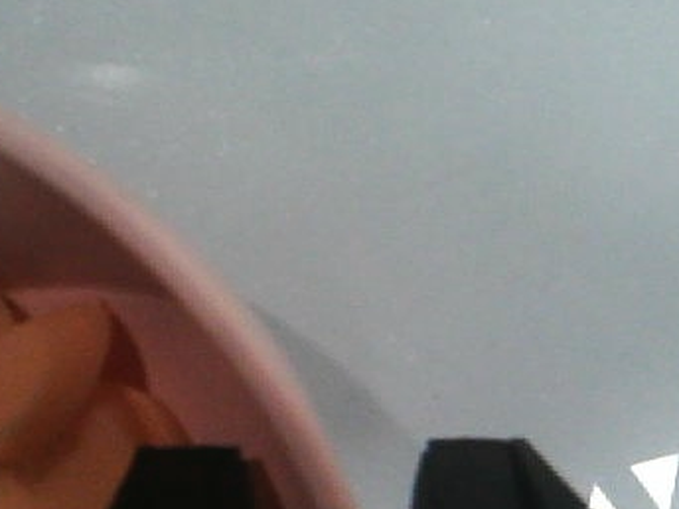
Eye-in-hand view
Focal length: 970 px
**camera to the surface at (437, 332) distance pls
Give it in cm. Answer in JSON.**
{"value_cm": 14.5}

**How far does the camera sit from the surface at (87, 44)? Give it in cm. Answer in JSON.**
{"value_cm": 14.3}

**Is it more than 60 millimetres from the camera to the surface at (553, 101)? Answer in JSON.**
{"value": true}

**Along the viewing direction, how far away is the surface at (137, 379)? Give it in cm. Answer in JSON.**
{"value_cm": 14.1}

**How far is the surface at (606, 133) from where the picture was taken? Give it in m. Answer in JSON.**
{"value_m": 0.139}

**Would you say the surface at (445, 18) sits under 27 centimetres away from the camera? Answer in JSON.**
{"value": true}

